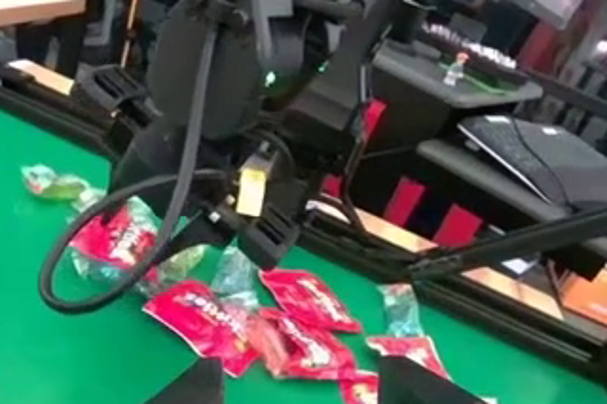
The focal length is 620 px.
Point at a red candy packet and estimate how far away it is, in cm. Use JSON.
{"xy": [184, 306], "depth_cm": 45.5}
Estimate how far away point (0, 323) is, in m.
0.390
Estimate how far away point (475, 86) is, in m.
0.959
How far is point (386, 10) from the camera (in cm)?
35.1
